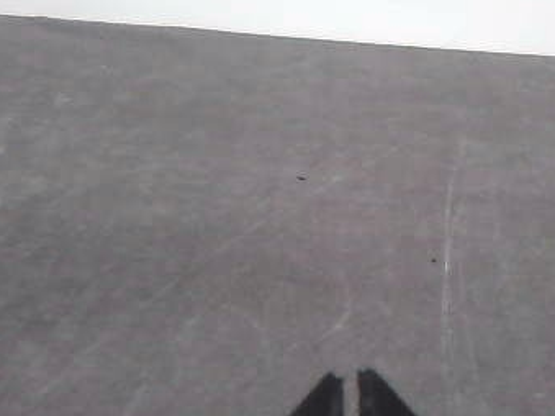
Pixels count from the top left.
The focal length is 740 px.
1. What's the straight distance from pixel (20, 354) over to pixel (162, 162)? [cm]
18.2 centimeters
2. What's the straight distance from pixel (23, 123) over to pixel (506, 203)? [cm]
31.6 centimeters
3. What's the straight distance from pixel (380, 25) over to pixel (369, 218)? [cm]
32.8 centimeters
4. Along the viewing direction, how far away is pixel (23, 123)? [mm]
507 millimeters
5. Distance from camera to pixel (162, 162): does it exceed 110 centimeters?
no
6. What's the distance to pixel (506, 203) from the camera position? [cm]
44.1 centimeters
